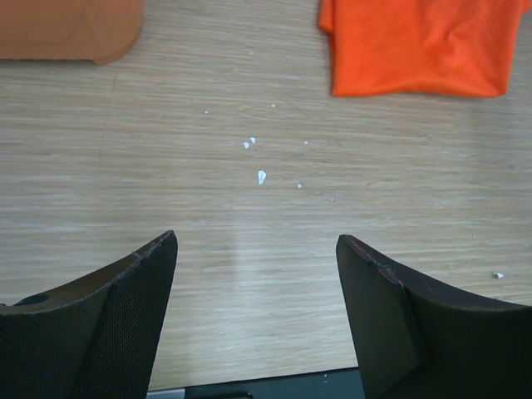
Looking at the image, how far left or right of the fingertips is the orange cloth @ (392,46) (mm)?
right by 169 millimeters
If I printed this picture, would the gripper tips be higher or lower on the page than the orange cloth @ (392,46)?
lower
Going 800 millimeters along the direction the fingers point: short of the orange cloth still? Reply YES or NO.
NO
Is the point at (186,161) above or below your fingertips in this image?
above
